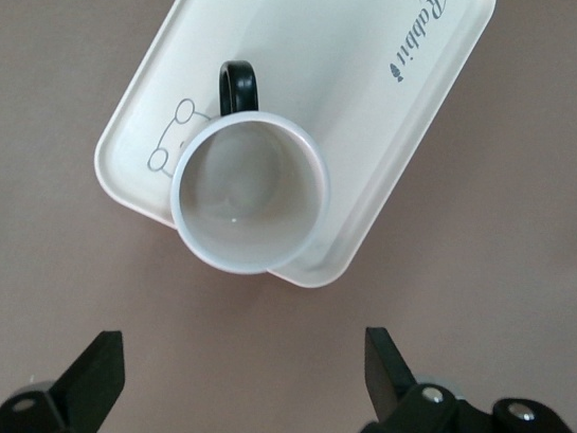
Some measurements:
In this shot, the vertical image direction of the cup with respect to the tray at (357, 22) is down.
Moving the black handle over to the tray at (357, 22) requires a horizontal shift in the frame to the right.
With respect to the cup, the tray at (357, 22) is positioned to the right in the frame.
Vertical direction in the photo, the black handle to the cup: down.
